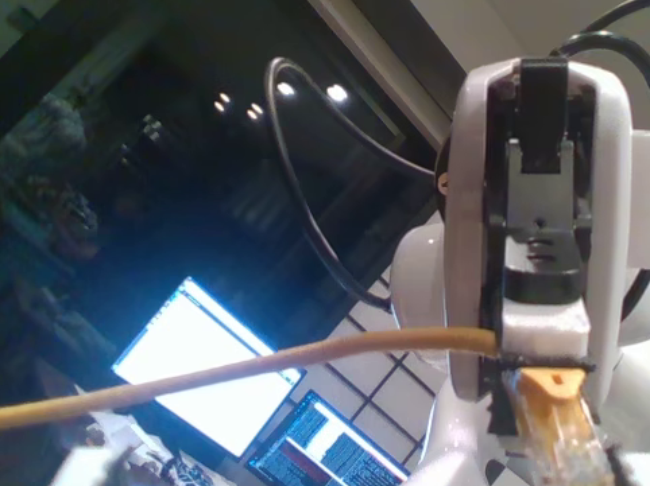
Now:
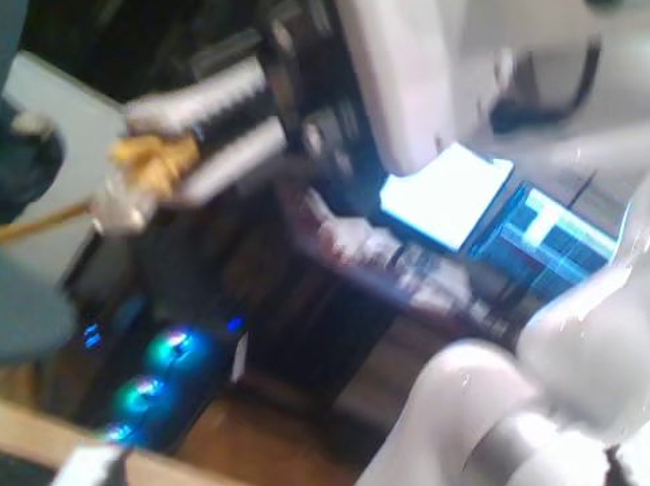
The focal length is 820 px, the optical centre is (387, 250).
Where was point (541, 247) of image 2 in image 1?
[321, 464]
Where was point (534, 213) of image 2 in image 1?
[317, 427]
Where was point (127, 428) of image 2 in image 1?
out of view
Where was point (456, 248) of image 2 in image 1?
[236, 459]
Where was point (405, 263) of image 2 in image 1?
[176, 476]
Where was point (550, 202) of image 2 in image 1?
[334, 416]
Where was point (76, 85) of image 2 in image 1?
out of view
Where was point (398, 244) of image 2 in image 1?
[169, 455]
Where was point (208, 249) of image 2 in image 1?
out of view
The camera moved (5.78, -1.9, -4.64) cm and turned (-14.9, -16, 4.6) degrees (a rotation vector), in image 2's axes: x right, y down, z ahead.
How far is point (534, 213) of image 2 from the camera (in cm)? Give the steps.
Match in image 1: (317, 427)
Lens distortion: small
Corrected for the turn = (317, 427) rotated by (14.9, 16, -4.6) degrees = (554, 207)
Parallax in x = 554 − 534 = 20 px
Pixels from centre = 554 − 387 = 167 px
Depth = (focal length × move right − pixels from centre × move ahead) / parallax = (820 × 5.78 − 167 × (-4.64)) / 20 = (4739.6 − (-774.88)) / 20 = 5514.48 / 20 = 275.7 cm
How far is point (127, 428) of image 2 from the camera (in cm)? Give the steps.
Match in image 1: out of view, so can't triangulate
Depth by eye ≈ 199.8 cm
